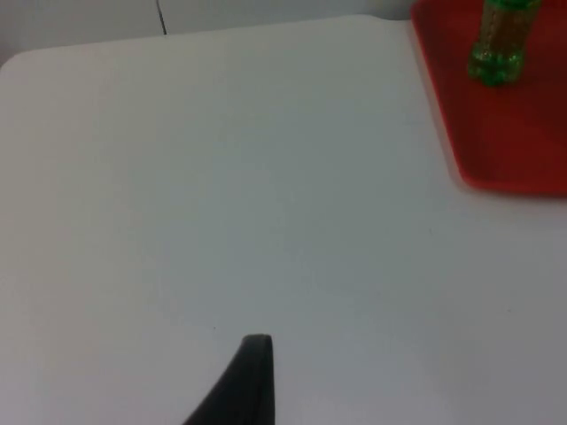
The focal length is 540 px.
- more remote of the spot at pixel (453, 366) and the spot at pixel (259, 184): the spot at pixel (259, 184)
- the spot at pixel (221, 79)/the spot at pixel (529, 128) farther from lens: the spot at pixel (221, 79)
- shallower of the spot at pixel (337, 192) and the spot at pixel (408, 98): the spot at pixel (337, 192)
- the spot at pixel (505, 314) depth estimate: 438 mm
- Distance (the spot at pixel (505, 314), the spot at pixel (259, 184)): 255 mm
